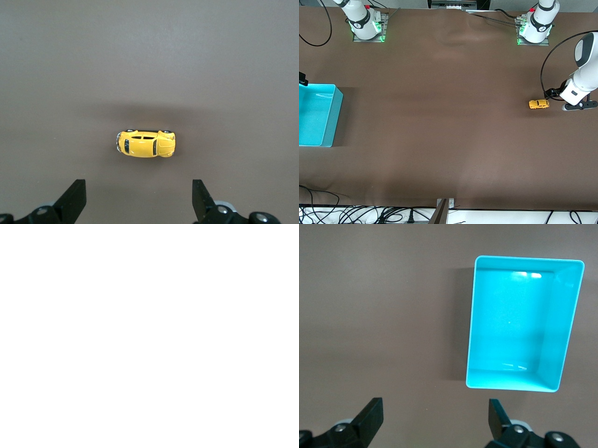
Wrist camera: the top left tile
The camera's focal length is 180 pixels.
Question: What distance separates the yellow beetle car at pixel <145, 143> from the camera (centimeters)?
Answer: 31.5

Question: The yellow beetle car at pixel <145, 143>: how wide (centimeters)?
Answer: 4.8

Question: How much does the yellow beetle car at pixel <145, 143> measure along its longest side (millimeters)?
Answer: 112

